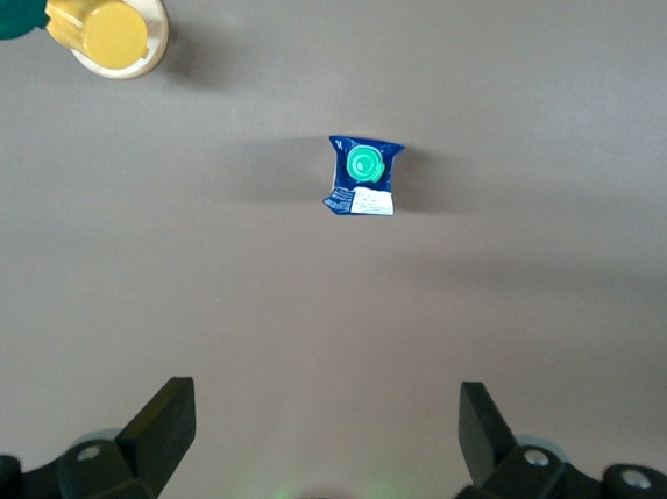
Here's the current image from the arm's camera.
Wrist camera view: which way, up or down, to aim the gripper at the green cap seen at 367,166?
Answer: Up
Where does the green cap seen at 367,166 sit laterally compared with the fingertips?
Answer: Right: 2.0cm
The green cap seen at 367,166: how far in front of the fingers, along the direction the hand points?
Answer: 25.4cm
